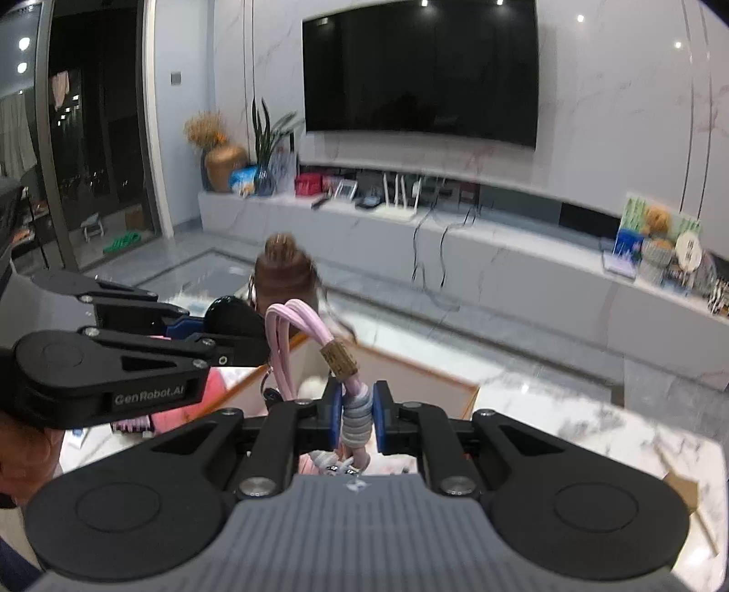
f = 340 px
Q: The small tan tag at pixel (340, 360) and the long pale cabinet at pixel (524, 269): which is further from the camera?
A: the long pale cabinet
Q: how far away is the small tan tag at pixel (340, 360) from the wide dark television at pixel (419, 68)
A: 153 centimeters
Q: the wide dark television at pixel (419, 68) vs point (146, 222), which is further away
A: point (146, 222)
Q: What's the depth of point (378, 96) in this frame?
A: 138 centimeters
